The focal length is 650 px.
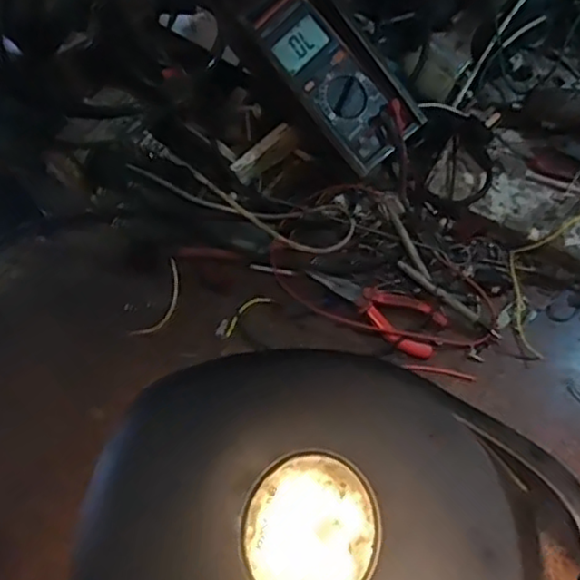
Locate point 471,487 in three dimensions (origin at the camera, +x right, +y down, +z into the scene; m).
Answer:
(0.136, 0.148, 0.490)

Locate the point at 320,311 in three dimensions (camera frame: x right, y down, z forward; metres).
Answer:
(0.030, 0.021, 0.638)

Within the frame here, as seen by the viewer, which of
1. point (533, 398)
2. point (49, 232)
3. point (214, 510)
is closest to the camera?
point (214, 510)

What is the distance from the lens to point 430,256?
67.0cm

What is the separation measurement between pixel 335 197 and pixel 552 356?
27.2cm

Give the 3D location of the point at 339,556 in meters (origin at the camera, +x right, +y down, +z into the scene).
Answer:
(0.034, 0.186, 0.459)

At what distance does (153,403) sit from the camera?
0.504 m

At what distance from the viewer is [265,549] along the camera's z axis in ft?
1.508

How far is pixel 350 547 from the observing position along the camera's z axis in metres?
0.462

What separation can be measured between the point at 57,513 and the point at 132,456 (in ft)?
0.411

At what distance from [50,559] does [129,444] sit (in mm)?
140

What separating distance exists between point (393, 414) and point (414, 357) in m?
0.131

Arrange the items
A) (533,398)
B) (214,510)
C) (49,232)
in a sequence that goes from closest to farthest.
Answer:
(214,510) → (533,398) → (49,232)

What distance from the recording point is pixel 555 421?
614 millimetres

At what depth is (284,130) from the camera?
2.266 feet

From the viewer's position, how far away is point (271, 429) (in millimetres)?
499

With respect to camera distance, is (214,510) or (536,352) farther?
(536,352)

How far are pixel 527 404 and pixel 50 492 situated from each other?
1.441 ft

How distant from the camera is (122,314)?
64.7 centimetres

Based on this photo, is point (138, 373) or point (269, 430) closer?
point (269, 430)

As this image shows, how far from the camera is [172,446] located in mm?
489

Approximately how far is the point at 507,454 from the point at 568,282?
0.849 feet

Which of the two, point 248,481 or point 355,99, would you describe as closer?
point 248,481
